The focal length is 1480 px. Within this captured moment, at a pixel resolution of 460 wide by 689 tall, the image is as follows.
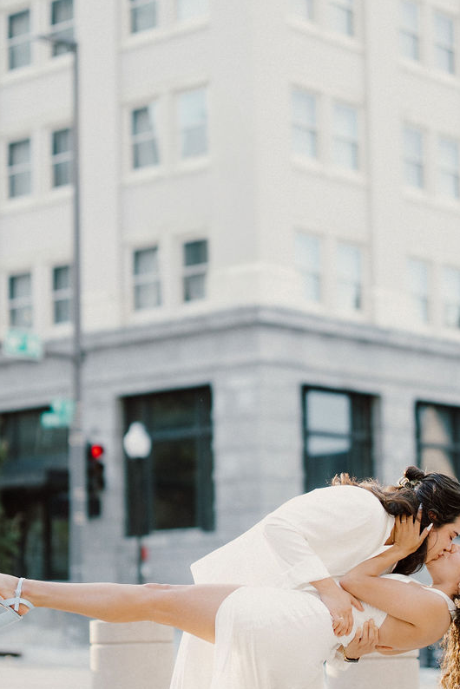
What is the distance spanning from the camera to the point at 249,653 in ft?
17.1

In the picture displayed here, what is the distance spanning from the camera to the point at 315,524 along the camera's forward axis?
17.5ft

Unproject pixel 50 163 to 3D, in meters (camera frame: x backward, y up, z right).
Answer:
(-33.30, 4.06, -4.02)

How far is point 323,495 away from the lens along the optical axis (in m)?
5.38

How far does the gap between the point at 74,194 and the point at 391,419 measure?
323 inches

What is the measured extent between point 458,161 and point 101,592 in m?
30.1

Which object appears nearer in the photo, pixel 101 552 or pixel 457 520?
pixel 457 520

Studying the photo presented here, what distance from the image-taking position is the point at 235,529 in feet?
94.4

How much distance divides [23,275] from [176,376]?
566 cm

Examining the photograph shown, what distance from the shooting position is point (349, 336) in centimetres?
3011

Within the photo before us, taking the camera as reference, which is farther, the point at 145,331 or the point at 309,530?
the point at 145,331

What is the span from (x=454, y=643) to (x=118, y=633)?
3.27 meters

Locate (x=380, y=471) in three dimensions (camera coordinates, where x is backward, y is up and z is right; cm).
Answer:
(-3087, -266, 315)

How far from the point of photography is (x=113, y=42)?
1263 inches

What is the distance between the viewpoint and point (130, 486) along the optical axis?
3100cm

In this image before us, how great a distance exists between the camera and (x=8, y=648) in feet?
92.0

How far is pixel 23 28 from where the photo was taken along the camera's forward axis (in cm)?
3445

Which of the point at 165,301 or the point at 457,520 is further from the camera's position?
the point at 165,301

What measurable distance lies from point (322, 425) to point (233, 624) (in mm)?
24887

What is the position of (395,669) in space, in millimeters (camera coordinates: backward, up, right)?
(-7652, -1689, 859)

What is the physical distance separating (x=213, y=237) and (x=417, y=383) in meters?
5.74
